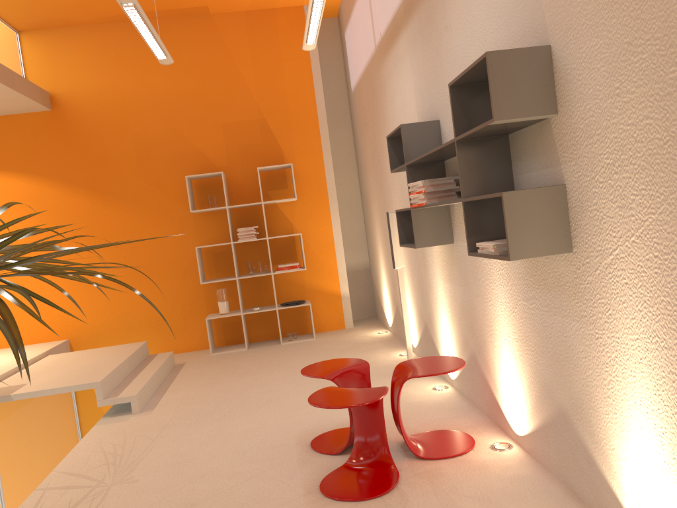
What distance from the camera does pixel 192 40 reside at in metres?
6.75

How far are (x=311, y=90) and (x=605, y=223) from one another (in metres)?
5.38

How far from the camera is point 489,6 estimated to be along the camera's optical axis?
8.90 ft

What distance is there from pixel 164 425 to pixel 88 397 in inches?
122

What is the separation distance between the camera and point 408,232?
420 cm

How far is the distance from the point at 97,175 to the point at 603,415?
6048 mm

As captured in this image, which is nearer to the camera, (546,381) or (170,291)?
(546,381)

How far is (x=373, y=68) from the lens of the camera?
5.56 m

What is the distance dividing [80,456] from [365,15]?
175 inches

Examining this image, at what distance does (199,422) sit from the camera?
418 centimetres

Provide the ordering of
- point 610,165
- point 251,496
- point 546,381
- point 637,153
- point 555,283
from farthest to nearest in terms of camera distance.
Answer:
1. point 251,496
2. point 546,381
3. point 555,283
4. point 610,165
5. point 637,153

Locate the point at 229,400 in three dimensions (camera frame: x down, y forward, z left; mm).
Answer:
(1159, 4639, 866)

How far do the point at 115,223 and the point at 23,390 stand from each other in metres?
2.58

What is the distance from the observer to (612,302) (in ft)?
6.64

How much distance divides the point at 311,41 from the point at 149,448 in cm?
337

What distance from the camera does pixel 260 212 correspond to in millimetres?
6911

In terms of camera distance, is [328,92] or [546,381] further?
[328,92]

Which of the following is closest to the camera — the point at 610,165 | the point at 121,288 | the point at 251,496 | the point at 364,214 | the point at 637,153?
the point at 637,153

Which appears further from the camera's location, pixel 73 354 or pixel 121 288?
pixel 121 288

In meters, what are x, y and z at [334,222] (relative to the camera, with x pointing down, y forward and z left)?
(-0.38, 7.01, 0.04)

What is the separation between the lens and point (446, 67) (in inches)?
135

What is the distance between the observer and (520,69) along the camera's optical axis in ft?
7.21

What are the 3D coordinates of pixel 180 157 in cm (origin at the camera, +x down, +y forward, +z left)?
(-111, 679, 183)
